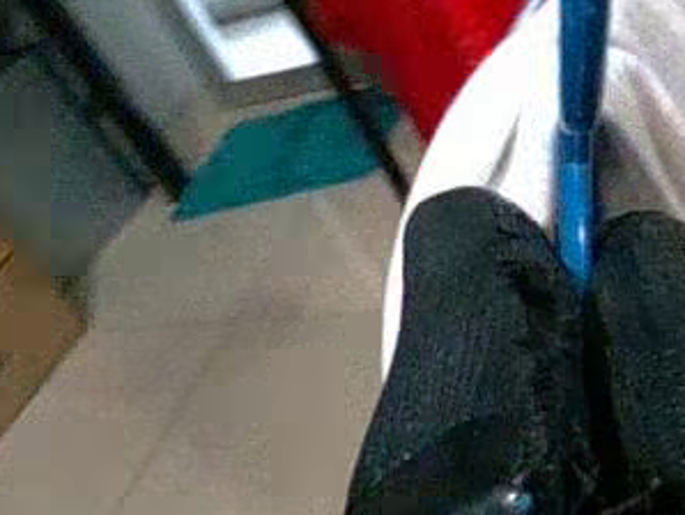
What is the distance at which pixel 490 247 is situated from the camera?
76 millimetres

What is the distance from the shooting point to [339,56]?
85.2 cm

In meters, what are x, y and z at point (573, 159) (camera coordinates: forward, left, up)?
(0.091, -0.023, 0.010)

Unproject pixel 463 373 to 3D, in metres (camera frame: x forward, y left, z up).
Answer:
(0.066, -0.009, -0.008)

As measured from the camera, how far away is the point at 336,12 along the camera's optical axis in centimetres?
83.7

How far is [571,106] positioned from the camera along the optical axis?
8.6 cm

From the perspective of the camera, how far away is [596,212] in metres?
0.09

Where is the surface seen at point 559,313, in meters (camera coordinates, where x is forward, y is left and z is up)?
(0.071, -0.017, -0.004)

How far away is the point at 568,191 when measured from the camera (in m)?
0.09

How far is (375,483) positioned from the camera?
0.06 metres

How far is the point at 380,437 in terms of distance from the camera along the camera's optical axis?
0.219 ft

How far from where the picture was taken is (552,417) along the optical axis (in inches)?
2.44
